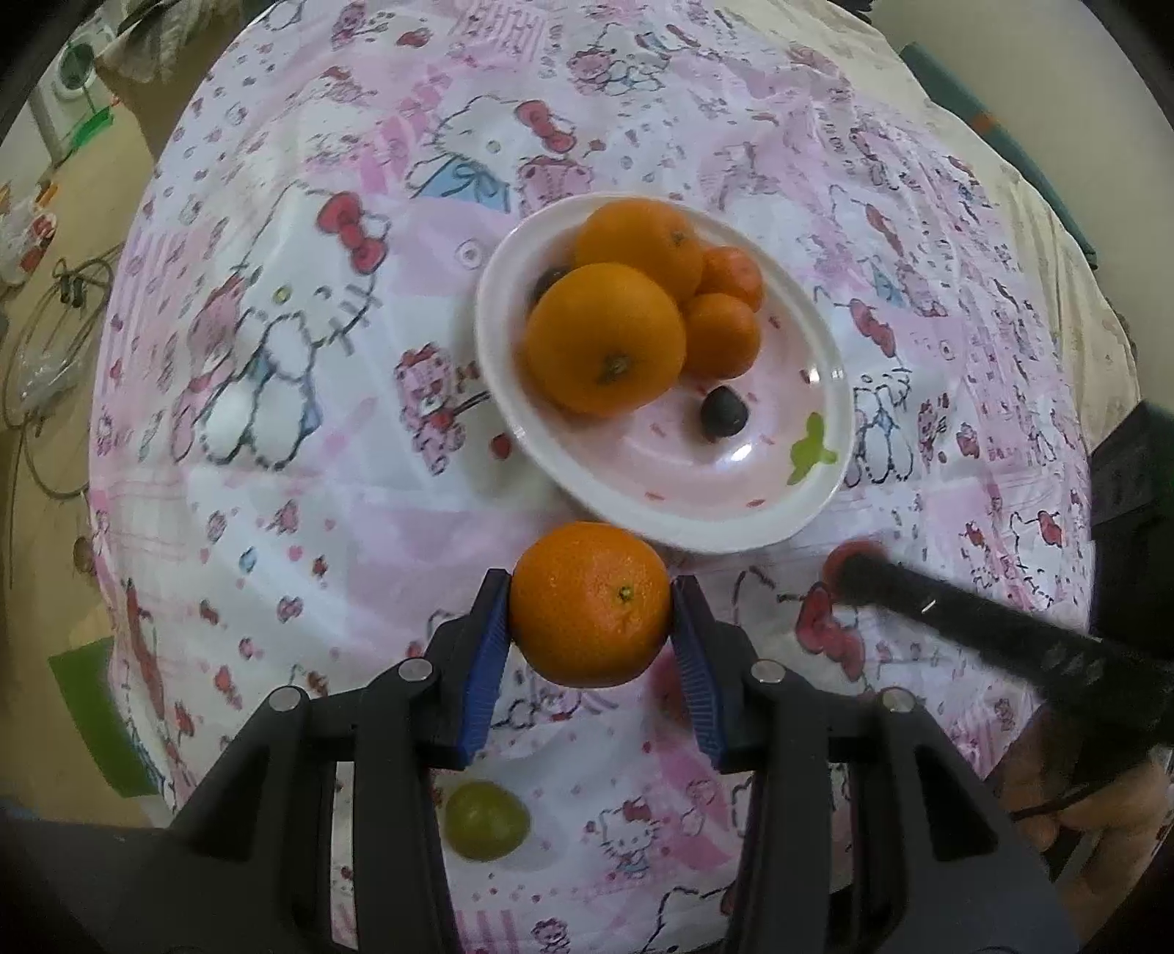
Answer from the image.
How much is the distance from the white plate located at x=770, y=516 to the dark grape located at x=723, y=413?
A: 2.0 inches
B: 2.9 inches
A

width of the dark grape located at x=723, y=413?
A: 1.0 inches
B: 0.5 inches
A

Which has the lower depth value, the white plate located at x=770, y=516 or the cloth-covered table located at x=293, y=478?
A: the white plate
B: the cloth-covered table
B

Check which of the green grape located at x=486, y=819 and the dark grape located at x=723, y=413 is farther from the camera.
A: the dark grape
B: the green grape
A

